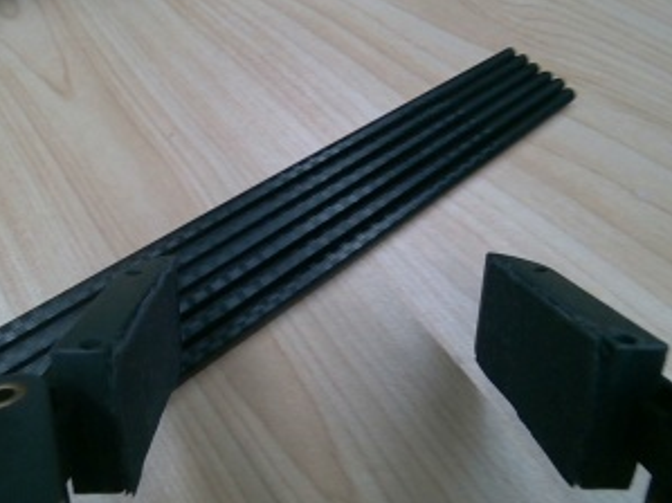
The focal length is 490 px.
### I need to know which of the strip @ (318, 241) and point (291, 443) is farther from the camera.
the strip @ (318, 241)

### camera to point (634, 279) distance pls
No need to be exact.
13 centimeters

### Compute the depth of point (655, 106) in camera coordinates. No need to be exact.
16 centimeters

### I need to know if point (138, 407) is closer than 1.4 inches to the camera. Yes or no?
no

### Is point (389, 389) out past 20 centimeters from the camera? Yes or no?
no

